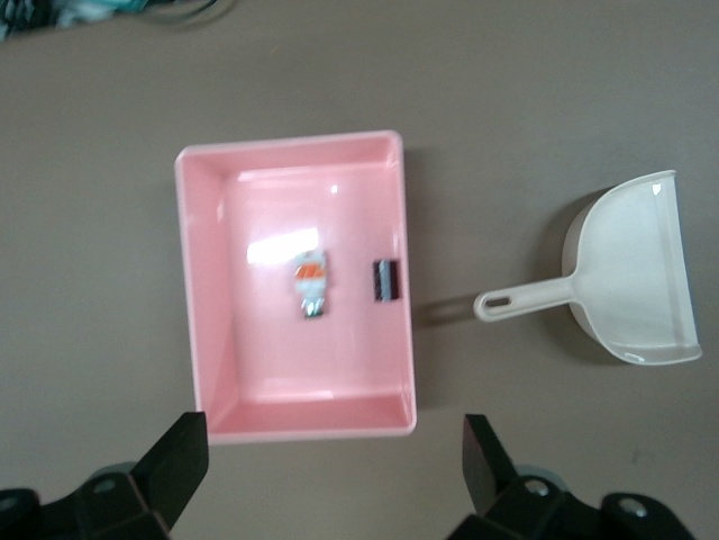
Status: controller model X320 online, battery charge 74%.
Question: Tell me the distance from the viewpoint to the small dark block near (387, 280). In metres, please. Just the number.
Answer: 0.542

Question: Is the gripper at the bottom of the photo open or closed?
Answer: The gripper is open.

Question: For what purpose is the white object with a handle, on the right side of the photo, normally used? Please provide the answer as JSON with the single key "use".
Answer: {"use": "collecting swept dust and debris"}

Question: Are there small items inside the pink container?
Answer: Yes, there are.

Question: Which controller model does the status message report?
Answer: The status message reports controller model X320.

